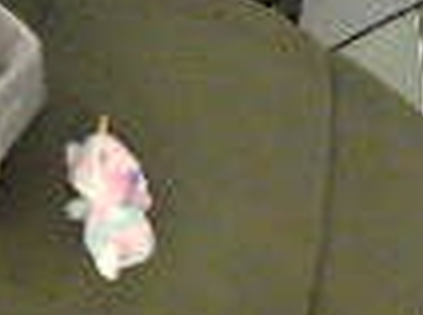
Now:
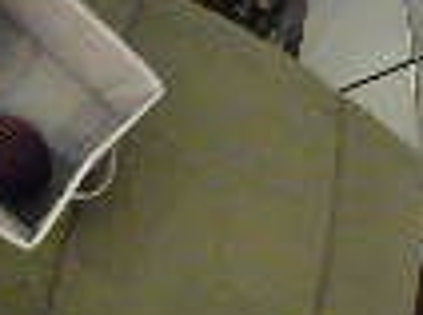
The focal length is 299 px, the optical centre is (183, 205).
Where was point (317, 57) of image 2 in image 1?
[317, 25]
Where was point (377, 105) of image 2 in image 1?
[381, 69]
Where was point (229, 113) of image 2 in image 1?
[183, 75]
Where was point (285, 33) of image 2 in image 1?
[285, 7]
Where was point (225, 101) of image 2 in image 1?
[178, 60]
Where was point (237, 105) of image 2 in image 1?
[194, 64]
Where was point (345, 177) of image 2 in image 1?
[342, 148]
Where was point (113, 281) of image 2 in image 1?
[40, 290]
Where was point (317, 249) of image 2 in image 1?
[308, 237]
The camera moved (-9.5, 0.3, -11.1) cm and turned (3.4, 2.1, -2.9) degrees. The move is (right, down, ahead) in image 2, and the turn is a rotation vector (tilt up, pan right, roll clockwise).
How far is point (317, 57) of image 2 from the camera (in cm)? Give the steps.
Match in image 1: (317, 25)
Lens distortion: too large to triangulate
Estimated depth ≈ 317.2 cm
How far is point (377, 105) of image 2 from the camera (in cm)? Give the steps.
Match in image 1: (381, 69)
Lens distortion: too large to triangulate
Estimated depth ≈ 223.7 cm
